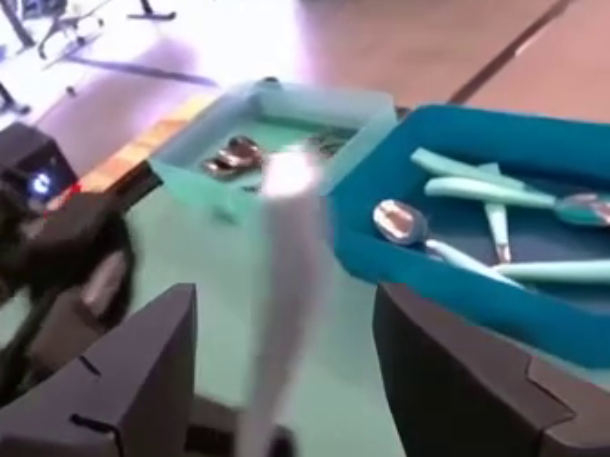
The surface at (442, 20) or the surface at (26, 372): which one is nearer the camera?
Answer: It's the surface at (26, 372).
camera-to-surface at (236, 205) minus camera-to-surface at (187, 399)? Give it in mm.
Answer: I'd say 546 mm.
Estimate the true distance between the surface at (175, 452) and the surface at (26, 372). Give it in mm.
Answer: It's about 105 mm.
The surface at (436, 441): less than 40 mm from camera? True or false?
Answer: false
closest to cam between the surface at (175, 452) and the surface at (146, 194)?
Answer: Should be the surface at (175, 452).
